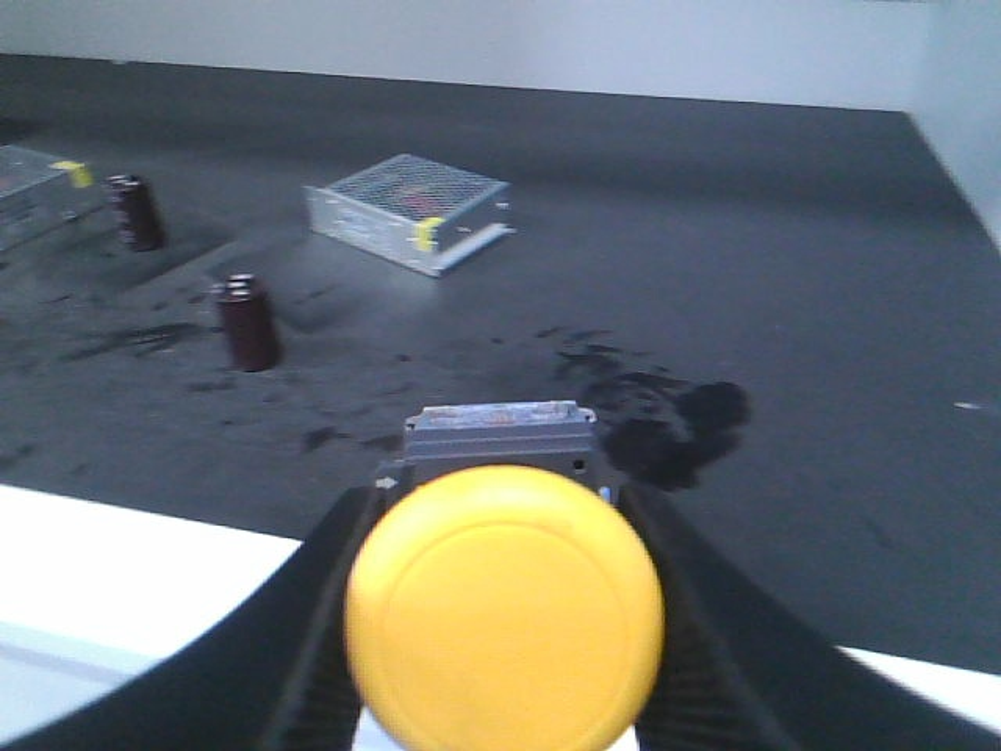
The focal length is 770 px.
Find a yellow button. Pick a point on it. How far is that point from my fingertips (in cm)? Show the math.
Where the fingertips would meet: pixel (499, 545), depth ≈ 12.0 cm
Yellow button: pixel (505, 603), depth ≈ 8.6 cm
Forward = object depth - fingertip depth = 8.6 - 12.0 = -3.4 cm
Right of the fingertips ≈ 0.1 cm
Down from the fingertips ≈ -0.2 cm
Straight-line distance = √(forward² + right² + down²) = √((-3.4)² + 0.1² + (-0.2)²) = 3.4 cm
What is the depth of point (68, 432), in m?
0.418
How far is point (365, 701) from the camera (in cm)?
8.6
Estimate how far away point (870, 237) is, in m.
0.614
